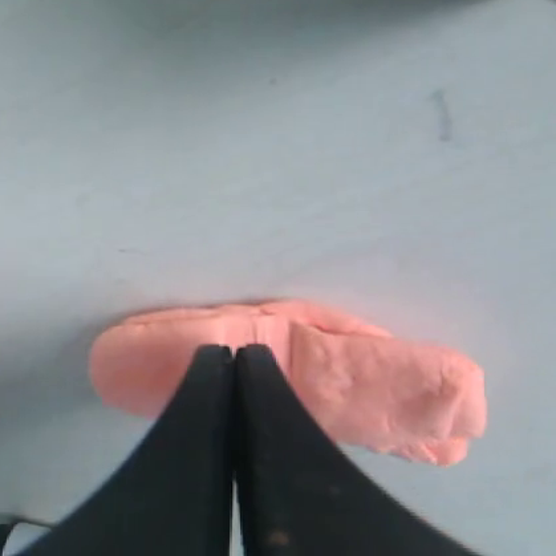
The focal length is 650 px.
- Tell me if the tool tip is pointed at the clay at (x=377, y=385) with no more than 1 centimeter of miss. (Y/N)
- N
